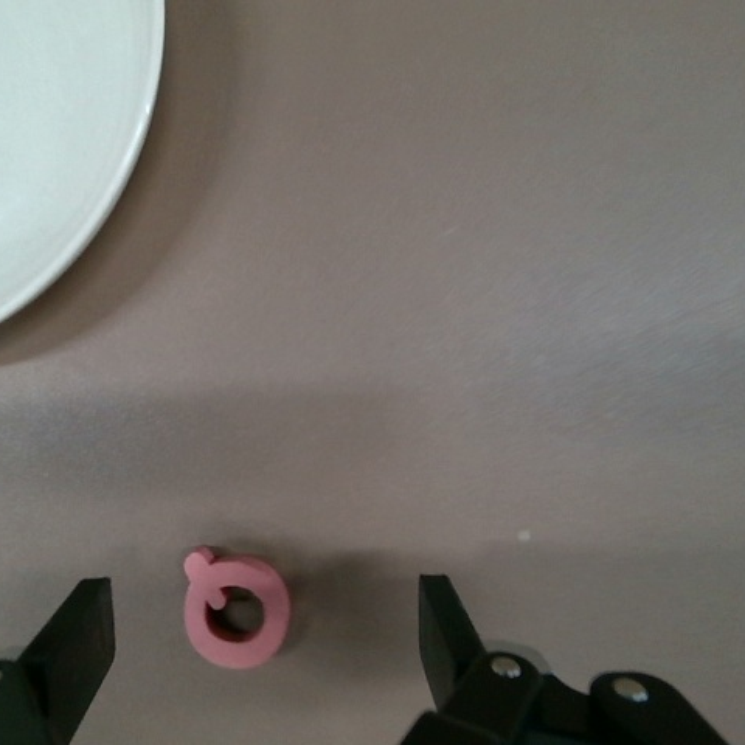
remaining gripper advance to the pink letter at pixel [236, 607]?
0.9 inches
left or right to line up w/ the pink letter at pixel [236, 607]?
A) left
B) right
A) left
